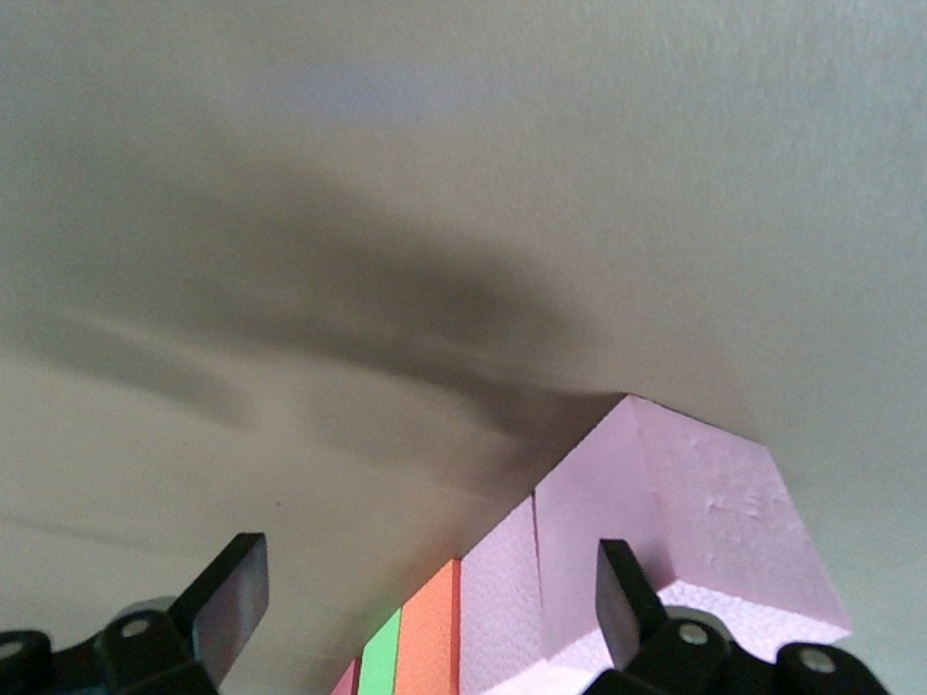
need to line up on the orange block at pixel (429, 636), how much each way left by 6 mm / down by 66 mm
What is the separation between the fingertips and the green block at pixel (381, 652)? about 158 mm
What's the camera depth reading for the orange block at pixel (429, 636)? about 240 mm
